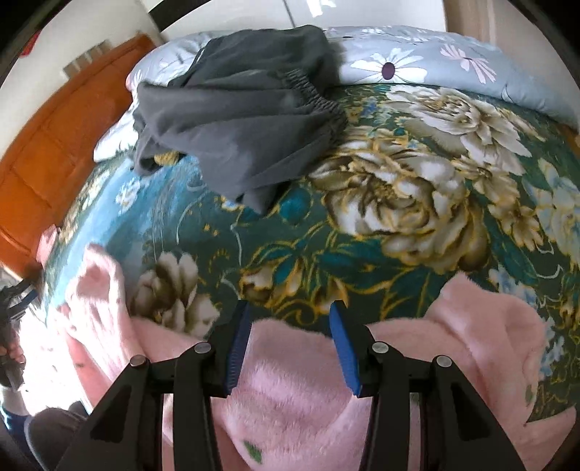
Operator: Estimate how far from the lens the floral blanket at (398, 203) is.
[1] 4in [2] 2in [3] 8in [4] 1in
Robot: 3
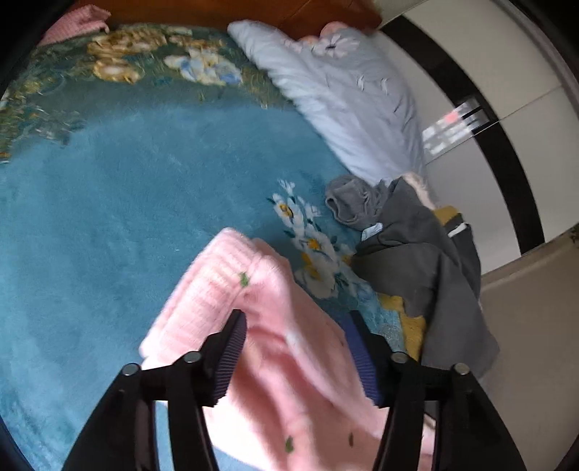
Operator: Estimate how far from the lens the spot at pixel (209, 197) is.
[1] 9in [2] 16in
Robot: 1
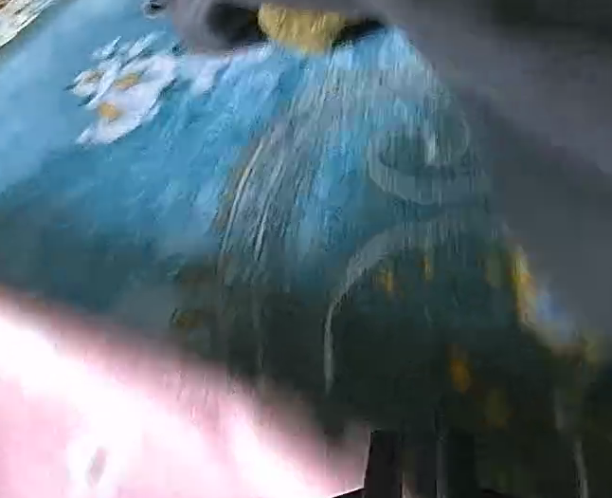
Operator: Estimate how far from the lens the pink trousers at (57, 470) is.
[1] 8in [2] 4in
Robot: 1
